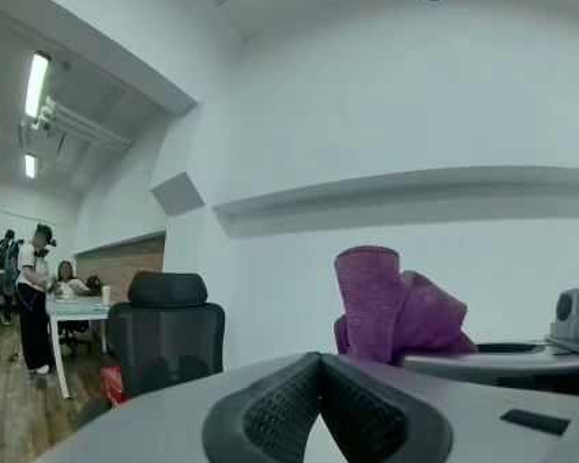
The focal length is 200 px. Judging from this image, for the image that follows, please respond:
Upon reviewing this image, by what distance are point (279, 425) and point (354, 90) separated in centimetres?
116.0

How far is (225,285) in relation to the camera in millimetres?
1162

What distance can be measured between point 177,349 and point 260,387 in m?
0.991

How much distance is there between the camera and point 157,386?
64.7cm

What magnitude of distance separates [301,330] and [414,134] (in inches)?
38.89

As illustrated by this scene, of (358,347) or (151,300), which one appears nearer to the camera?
(358,347)

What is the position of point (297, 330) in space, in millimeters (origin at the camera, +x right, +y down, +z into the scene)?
(31, 469, 904)

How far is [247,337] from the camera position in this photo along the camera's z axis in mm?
1035

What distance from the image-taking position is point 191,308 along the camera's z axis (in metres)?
0.935

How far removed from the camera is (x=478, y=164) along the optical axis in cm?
54.9

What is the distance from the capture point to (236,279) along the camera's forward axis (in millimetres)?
1151

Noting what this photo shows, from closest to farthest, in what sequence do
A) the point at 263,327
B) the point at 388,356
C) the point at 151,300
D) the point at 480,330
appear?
the point at 388,356 < the point at 480,330 < the point at 151,300 < the point at 263,327

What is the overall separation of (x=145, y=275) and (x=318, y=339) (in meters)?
0.859

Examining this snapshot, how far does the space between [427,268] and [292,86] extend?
1.190 meters

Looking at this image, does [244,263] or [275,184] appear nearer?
[275,184]

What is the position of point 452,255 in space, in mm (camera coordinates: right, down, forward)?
(637, 81, 649)

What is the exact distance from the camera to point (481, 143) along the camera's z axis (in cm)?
55.3

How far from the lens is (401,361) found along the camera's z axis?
93mm

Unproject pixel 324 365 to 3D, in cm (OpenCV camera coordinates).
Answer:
(1.6, 6.7, 8.8)

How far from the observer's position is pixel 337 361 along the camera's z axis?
0.284 feet

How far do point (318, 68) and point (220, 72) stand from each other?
30.73 inches

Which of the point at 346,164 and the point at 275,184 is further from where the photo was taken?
the point at 275,184

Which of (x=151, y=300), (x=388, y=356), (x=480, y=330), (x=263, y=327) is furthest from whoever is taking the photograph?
(x=263, y=327)
